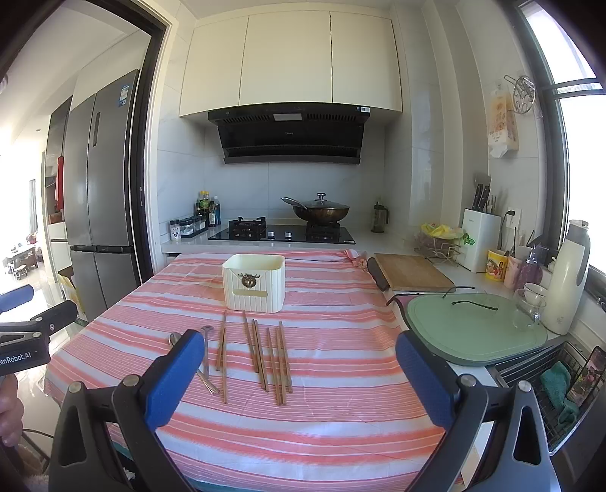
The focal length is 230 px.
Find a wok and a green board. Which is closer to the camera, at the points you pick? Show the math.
Wok: pixel (318, 210), depth: about 114.9 cm
Green board: pixel (466, 333), depth: about 37.7 cm
Depths: 37.7 < 114.9
Closer to the camera: green board
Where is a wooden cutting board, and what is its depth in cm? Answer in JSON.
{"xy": [409, 274], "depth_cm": 68.7}
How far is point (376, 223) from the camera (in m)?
1.41
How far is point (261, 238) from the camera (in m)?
1.19
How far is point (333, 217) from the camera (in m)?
1.19
